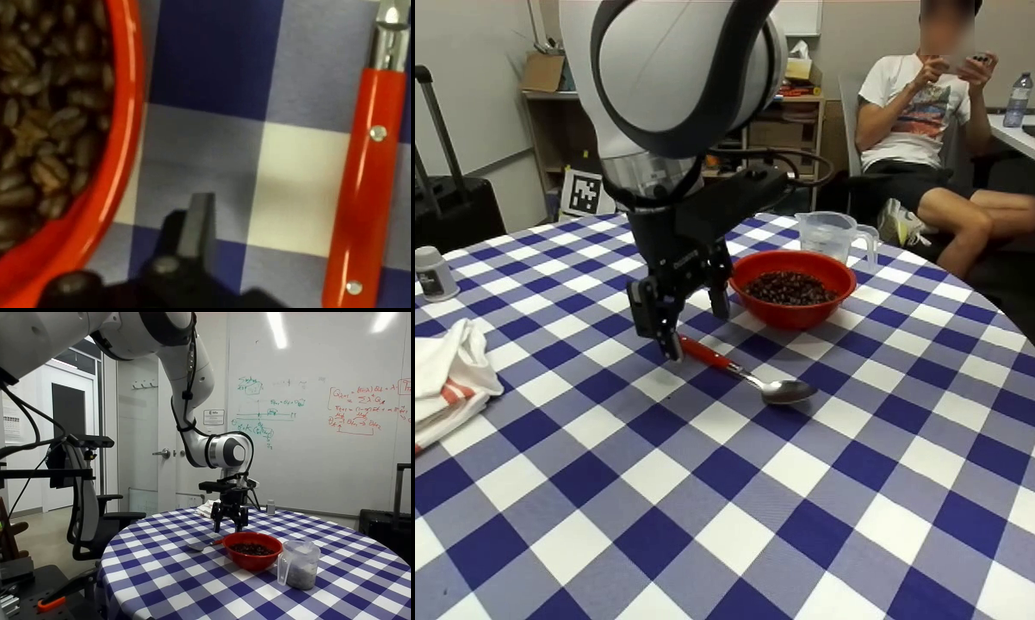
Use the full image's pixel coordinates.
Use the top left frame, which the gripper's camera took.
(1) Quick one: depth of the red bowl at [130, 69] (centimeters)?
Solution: It's 12.8 centimetres away.
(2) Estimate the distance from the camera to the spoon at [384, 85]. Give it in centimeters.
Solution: 15.4 centimetres from the camera.
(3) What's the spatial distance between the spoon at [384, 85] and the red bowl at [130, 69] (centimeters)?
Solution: 7.7 centimetres or so.
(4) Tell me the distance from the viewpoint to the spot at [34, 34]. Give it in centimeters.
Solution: 16.1 centimetres from the camera.
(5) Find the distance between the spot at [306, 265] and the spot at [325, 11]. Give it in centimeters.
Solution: 8.6 centimetres or so.
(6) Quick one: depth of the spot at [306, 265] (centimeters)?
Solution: It's 17.9 centimetres away.
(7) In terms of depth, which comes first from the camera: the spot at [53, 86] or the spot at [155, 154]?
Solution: The spot at [53, 86] is closest.
